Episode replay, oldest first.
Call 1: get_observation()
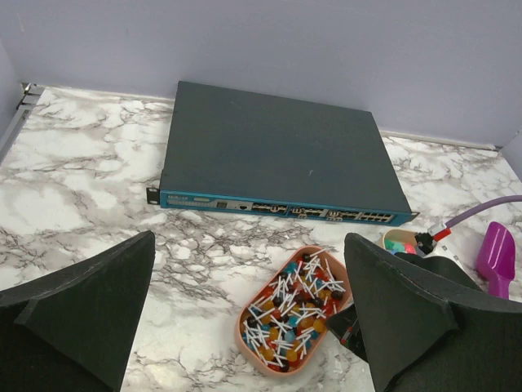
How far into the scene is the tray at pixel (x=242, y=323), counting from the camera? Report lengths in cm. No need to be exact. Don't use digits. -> forty-two centimetres
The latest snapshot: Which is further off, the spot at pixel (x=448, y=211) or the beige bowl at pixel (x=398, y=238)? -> the spot at pixel (x=448, y=211)
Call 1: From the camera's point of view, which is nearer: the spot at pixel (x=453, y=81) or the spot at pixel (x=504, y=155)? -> the spot at pixel (x=453, y=81)
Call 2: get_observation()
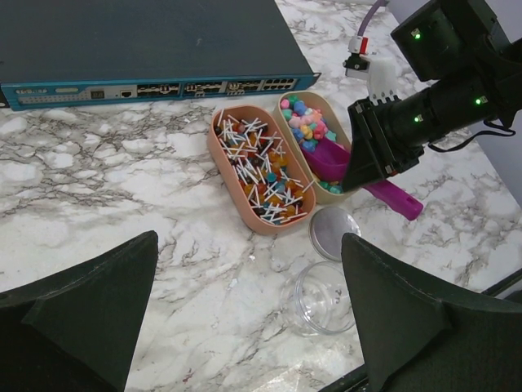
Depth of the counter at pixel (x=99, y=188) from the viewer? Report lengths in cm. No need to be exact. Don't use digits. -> thirty-nine centimetres
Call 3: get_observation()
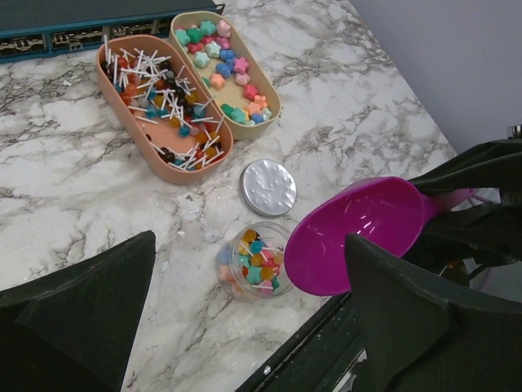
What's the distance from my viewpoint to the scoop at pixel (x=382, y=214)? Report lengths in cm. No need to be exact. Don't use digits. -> twenty-three centimetres
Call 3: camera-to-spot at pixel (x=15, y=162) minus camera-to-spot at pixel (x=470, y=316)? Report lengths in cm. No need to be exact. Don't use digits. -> twenty-six centimetres
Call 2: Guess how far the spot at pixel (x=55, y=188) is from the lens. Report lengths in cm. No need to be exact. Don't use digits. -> thirty-seven centimetres
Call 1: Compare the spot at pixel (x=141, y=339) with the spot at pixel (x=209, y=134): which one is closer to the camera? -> the spot at pixel (x=141, y=339)
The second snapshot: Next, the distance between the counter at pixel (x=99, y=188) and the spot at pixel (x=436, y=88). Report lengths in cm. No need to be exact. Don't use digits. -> forty centimetres
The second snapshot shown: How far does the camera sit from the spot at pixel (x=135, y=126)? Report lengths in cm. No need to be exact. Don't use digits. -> forty-four centimetres
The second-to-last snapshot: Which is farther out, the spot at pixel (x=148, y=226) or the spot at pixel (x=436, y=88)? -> the spot at pixel (x=148, y=226)
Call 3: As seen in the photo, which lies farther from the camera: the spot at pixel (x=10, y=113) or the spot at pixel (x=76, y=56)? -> the spot at pixel (x=76, y=56)
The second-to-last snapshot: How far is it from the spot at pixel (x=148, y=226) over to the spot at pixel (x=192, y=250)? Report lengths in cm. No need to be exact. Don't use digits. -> six centimetres
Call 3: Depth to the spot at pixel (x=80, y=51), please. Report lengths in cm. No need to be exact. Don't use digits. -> thirty-nine centimetres
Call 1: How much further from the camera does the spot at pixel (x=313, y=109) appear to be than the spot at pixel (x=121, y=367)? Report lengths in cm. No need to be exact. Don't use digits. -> fifty-nine centimetres
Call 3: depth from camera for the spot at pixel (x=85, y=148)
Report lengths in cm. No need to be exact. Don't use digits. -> thirty-six centimetres
